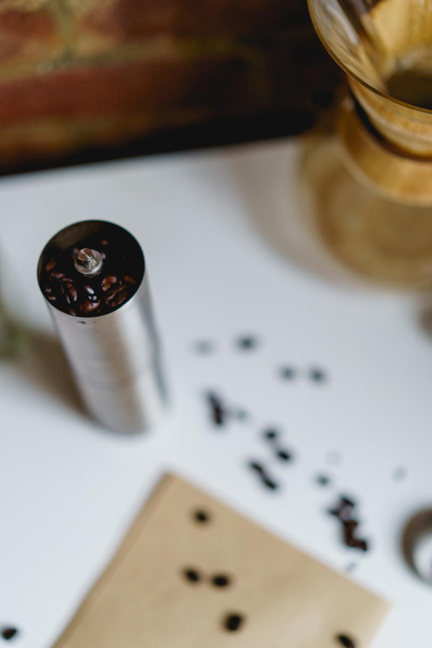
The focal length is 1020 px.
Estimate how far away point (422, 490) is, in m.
0.549
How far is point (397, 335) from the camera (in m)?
0.586
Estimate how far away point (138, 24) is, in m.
0.592
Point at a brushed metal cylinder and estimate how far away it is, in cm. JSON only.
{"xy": [113, 346], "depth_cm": 47.4}
